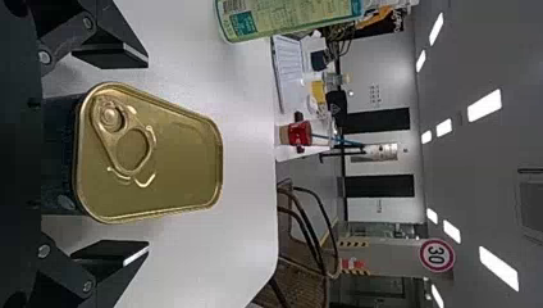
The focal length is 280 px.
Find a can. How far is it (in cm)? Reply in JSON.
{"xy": [182, 154], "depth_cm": 15.0}
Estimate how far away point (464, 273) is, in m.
5.35
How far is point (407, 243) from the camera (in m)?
6.70
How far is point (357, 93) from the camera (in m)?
8.33
